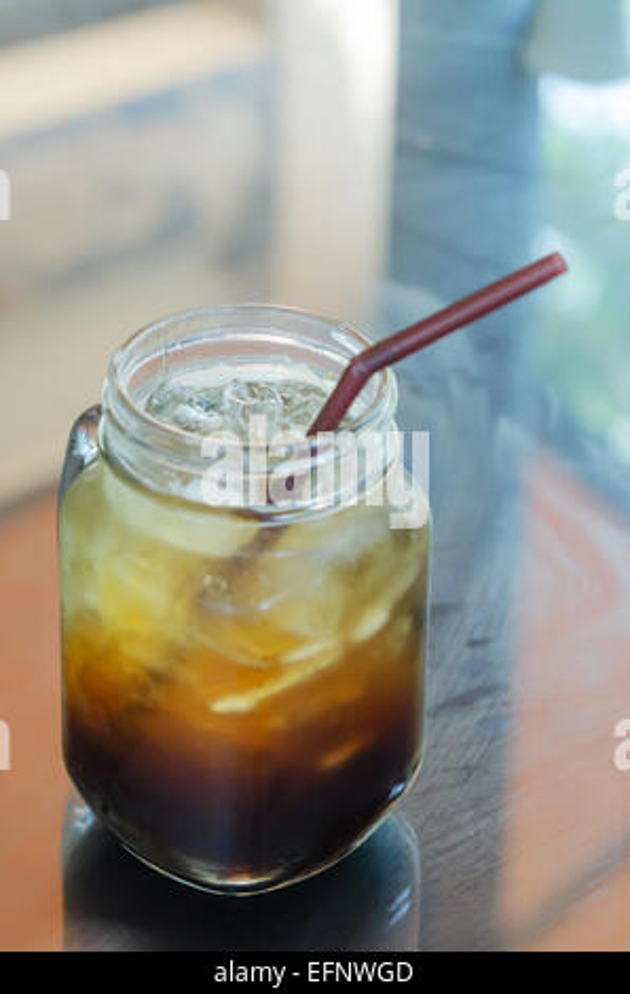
* **object width the mason jar at (242, 601) (centimeters):** 8
* **the jar rim at (214, 335) measured width (centimeters):** 6
* **the red drinking straw at (432, 335) observed depth (centimeters):** 58
* **length of the mason jar at (242, 601) (centimeters):** 13
